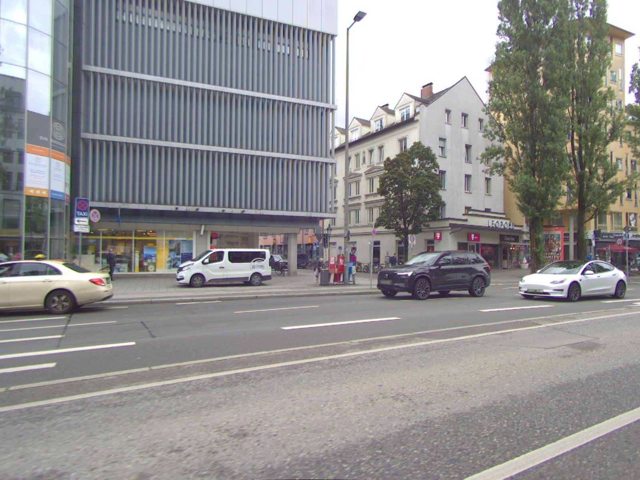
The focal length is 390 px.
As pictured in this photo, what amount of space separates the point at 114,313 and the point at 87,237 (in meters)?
23.9

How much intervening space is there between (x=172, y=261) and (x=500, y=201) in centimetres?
3716

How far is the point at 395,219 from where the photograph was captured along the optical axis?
4191cm

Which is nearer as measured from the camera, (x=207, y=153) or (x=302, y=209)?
(x=207, y=153)

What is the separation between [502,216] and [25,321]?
42.6m

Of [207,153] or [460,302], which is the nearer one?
[460,302]

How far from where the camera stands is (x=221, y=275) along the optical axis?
2045 cm

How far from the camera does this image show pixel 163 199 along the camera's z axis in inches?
1015

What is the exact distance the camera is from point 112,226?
2552cm

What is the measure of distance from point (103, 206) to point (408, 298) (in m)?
20.2

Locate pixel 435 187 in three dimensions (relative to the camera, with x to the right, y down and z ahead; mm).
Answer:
(10244, -4458, 35071)

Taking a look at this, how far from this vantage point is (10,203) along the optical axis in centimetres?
1756

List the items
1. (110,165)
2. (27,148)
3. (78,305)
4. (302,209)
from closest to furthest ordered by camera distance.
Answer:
(78,305) < (27,148) < (110,165) < (302,209)

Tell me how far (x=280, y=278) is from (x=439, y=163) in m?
24.4

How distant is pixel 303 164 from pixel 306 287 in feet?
41.8

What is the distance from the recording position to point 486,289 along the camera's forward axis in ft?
52.0

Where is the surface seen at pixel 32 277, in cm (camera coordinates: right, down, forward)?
(-771, 96, 1042)

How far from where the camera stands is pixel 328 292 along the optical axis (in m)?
16.2

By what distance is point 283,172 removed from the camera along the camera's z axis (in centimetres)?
2826

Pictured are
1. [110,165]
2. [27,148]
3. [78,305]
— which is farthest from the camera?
[110,165]

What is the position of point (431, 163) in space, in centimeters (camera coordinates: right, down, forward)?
(997, -663, 3549)

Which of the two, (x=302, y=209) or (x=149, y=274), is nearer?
(x=149, y=274)

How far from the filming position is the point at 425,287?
14.2 meters
